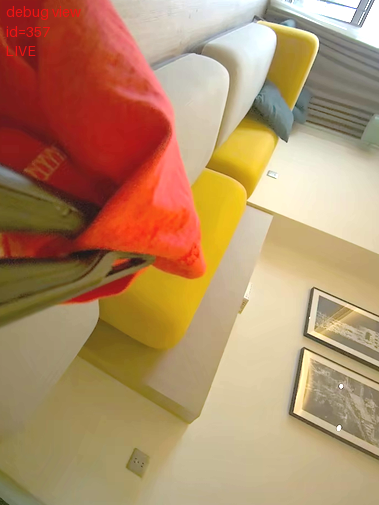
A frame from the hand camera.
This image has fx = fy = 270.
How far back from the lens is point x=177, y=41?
~1.33 meters
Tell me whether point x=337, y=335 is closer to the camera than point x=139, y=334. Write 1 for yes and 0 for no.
0
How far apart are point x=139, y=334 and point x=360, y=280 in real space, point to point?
~1.85 meters
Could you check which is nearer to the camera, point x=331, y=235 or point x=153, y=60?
Point x=153, y=60
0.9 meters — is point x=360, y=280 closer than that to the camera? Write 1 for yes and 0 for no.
0
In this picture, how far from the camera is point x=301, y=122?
~2.72 meters
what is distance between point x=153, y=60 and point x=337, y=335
~1.91 meters
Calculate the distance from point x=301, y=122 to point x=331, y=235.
~1.47 meters
